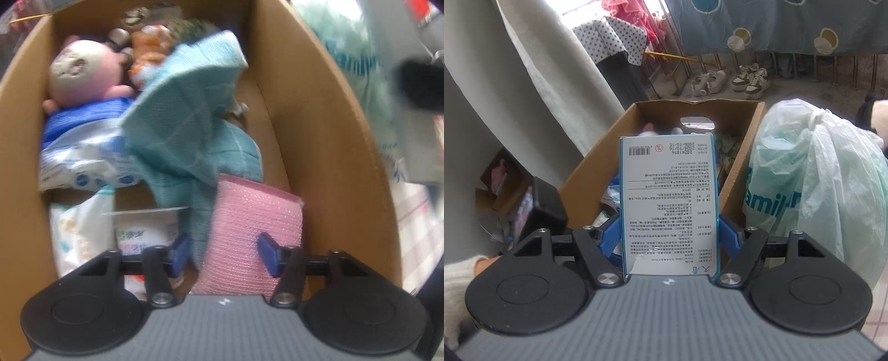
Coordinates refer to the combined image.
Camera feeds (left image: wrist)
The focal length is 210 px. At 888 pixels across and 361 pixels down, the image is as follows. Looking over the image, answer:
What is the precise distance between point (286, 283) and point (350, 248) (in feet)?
0.314

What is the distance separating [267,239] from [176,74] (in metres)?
0.114

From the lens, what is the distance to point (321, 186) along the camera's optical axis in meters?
0.159

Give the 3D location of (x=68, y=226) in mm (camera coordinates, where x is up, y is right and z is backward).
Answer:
(-31, -130, -137)

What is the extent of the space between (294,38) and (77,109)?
0.209 meters

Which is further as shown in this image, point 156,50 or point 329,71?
point 156,50

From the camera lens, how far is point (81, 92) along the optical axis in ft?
0.466

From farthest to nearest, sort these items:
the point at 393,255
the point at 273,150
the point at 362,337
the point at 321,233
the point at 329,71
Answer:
1. the point at 273,150
2. the point at 321,233
3. the point at 329,71
4. the point at 393,255
5. the point at 362,337

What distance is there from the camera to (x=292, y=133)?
0.606ft

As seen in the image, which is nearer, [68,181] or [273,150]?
[68,181]

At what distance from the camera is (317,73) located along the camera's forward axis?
13.0cm

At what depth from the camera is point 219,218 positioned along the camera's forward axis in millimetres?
156

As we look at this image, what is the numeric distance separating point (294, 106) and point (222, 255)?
145 mm

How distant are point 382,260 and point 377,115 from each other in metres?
0.137

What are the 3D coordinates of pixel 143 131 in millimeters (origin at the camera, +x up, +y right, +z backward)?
(35, -48, -114)

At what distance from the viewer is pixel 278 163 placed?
0.696ft

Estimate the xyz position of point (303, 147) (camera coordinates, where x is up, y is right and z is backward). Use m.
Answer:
(0.038, 0.072, -0.172)

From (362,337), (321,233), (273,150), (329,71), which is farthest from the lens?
(273,150)

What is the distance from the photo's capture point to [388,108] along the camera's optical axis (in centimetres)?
14.0

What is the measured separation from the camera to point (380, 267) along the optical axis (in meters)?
0.100

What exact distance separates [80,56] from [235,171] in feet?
0.623

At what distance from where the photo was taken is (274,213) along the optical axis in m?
0.163

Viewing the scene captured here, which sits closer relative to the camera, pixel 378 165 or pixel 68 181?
pixel 378 165
